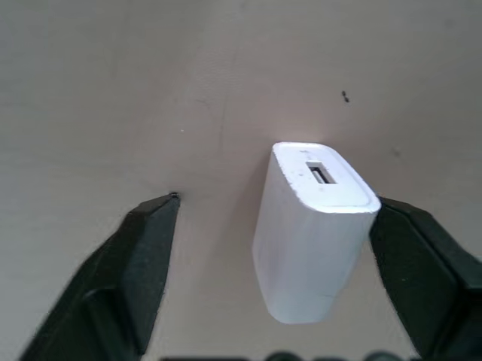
Report the depth value at the white charger near 317,233. No need to be exact. Write numbers in words. Seventy-nine millimetres
